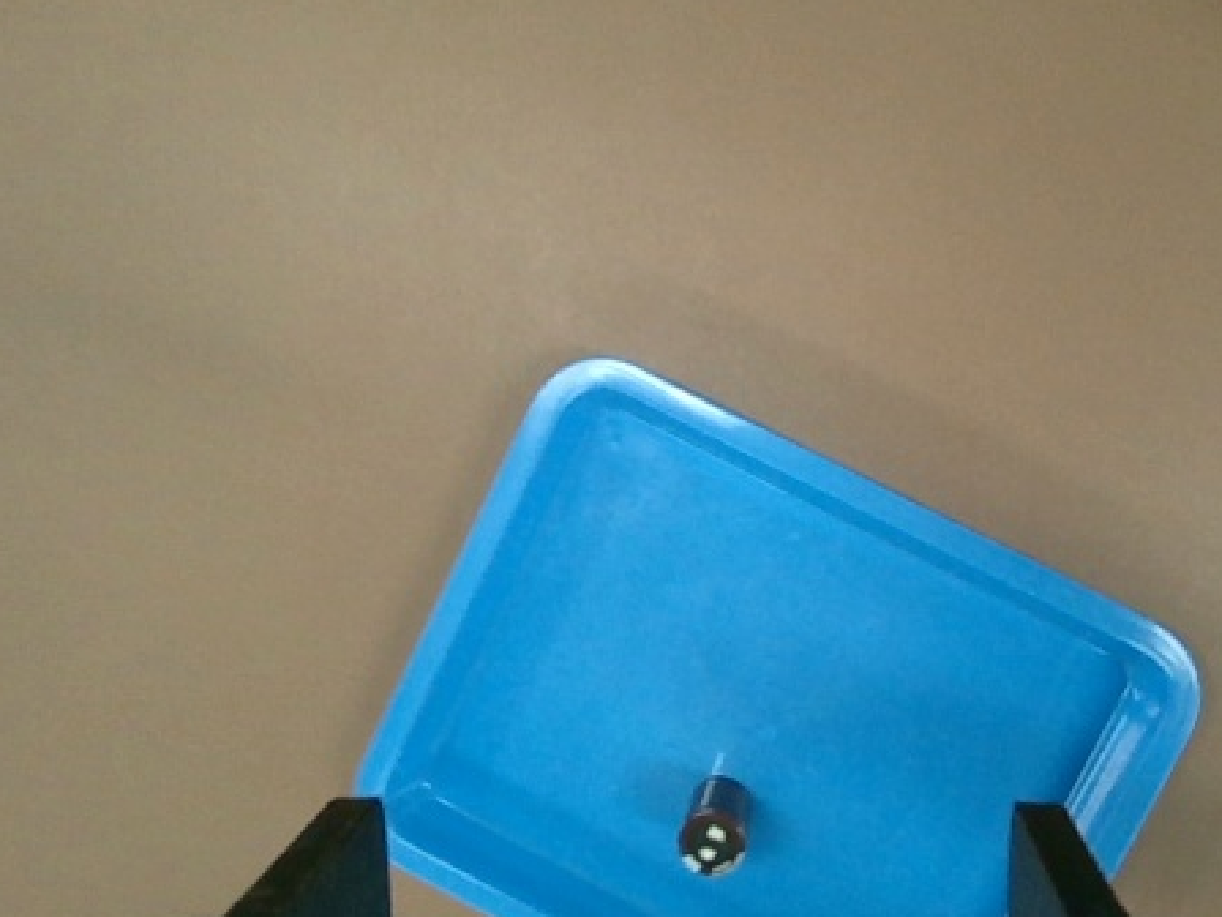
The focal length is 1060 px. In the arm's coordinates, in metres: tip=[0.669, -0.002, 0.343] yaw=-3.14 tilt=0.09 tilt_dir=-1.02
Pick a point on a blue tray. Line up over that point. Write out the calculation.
Blue tray: at (811, 585)
Going straight down, the gripper lands at: (779, 580)
Gap right in the picture ≈ 0.015 m
Gap up in the picture ≈ -0.002 m
Picture right, in the arm's axes = (cos(yaw), sin(yaw)) = (cos(-3.14), sin(-3.14)) = (-1.000, -0.002)
Picture up, in the arm's axes = (-sin(yaw), cos(yaw)) = (0.002, -1.000)
Move = gap right × picture right + gap up × picture up = 0.015 × (-1.000, -0.002) + (-0.002) × (0.002, -1.000) = (-0.015, 0.002) m
New position = tip + move = (0.669, -0.002) + (-0.015, 0.002) = (0.654, 0.000) m
Distance to move = √((-0.015)² + 0.002²) = 0.015 m
Lined up already (within 0.02 m)? 0.015 < 0.02, so yes
